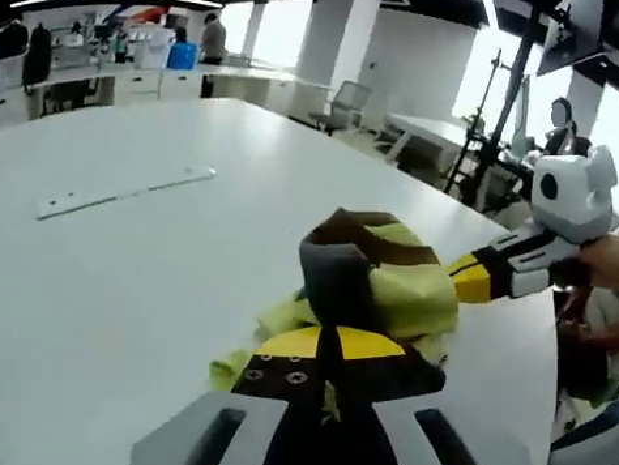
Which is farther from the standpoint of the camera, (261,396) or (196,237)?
(196,237)

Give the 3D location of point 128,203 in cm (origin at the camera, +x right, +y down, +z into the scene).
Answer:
(-24.1, -3.4, 30.9)

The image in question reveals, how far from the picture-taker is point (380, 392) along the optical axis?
2.72 inches

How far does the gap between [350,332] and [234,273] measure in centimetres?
17.8

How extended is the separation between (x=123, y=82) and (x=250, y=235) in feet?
6.88

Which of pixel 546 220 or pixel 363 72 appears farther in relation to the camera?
pixel 363 72

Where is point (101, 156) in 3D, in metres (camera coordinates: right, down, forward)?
(-0.383, -0.128, 0.385)

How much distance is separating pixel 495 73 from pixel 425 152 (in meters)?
1.18

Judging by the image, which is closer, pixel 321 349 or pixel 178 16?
pixel 321 349

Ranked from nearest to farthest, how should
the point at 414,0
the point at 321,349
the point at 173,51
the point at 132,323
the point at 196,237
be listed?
the point at 321,349 < the point at 132,323 < the point at 196,237 < the point at 173,51 < the point at 414,0

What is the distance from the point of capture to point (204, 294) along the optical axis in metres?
0.23

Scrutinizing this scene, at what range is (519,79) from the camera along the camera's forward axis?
55.2 cm

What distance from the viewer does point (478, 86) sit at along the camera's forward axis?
10.810ft

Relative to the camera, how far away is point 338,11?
3.11 m

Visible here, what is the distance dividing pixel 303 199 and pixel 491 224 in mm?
438

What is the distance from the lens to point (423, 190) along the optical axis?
0.59 m

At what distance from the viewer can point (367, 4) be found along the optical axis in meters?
3.12

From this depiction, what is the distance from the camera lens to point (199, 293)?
232 mm

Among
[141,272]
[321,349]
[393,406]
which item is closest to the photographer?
[393,406]

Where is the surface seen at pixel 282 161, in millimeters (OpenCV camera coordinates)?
(-54, -140, 535)

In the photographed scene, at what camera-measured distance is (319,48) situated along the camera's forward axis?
352.2cm

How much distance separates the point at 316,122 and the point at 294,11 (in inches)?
116.06

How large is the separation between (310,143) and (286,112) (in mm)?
2532
